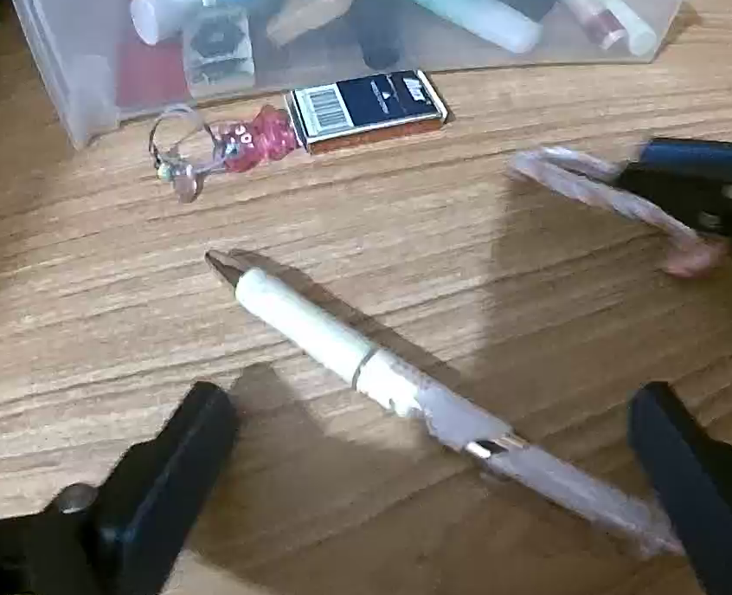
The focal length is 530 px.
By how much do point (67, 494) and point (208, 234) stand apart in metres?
0.093

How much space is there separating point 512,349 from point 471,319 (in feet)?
0.045

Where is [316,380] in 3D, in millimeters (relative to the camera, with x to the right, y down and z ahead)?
(-13, 21, 131)

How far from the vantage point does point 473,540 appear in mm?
111

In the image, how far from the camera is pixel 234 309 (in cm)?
14.1

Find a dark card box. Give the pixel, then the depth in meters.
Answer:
(369, 108), 0.171 meters

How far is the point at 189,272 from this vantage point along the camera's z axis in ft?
0.480

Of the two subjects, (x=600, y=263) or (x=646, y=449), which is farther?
(x=600, y=263)

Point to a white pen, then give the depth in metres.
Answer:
(364,364), 0.122 metres

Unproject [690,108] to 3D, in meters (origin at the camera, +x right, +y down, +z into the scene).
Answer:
(0.141, -0.081, 0.190)

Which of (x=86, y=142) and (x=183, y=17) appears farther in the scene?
(x=86, y=142)

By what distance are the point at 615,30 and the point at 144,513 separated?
0.751 ft

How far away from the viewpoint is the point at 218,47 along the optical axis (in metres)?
0.158

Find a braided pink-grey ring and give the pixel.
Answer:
(598, 195)

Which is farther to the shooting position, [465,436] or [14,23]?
[14,23]

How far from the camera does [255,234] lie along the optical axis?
153 millimetres

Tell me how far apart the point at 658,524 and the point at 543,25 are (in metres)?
0.177

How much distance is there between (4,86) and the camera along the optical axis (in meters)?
0.193

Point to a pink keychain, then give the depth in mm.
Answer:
(226, 147), 168 mm

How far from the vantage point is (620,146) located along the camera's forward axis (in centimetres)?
17.5

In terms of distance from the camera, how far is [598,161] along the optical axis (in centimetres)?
16.8
